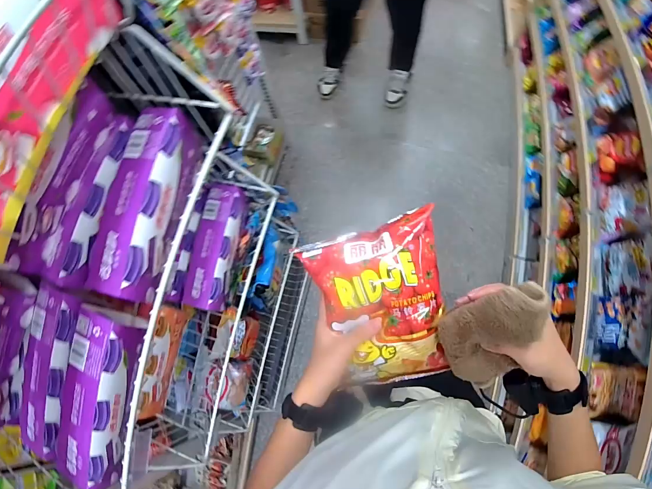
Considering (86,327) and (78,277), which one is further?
(78,277)

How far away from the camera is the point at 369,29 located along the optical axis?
5.516 ft

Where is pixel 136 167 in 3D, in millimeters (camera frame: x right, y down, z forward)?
(-250, -98, 417)

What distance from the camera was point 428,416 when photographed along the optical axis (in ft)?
1.156

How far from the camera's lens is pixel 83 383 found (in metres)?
0.355

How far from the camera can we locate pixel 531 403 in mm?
349

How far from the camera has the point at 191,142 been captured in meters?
0.491

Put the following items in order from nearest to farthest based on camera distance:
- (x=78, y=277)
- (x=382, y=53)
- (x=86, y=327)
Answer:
(x=86, y=327)
(x=78, y=277)
(x=382, y=53)

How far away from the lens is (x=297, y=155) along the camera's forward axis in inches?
66.64

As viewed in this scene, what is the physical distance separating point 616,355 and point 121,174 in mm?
1017

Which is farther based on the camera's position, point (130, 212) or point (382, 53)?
point (382, 53)

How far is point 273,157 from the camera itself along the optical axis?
1.487 metres

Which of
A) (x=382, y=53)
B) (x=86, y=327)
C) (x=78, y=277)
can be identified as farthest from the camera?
(x=382, y=53)

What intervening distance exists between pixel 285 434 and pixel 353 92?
1.643 metres

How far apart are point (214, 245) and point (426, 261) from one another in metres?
0.469

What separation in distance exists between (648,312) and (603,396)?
0.216 m

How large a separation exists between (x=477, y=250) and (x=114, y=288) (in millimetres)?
1384

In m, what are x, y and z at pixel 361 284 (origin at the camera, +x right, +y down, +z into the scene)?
(0.036, 0.042, 0.369)

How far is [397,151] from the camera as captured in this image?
1.627 m

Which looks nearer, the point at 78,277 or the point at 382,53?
the point at 78,277

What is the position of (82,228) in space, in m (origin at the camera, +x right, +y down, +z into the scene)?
(-0.342, -0.020, 0.417)

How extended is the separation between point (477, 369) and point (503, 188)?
4.545 feet

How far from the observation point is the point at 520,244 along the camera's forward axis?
4.149ft
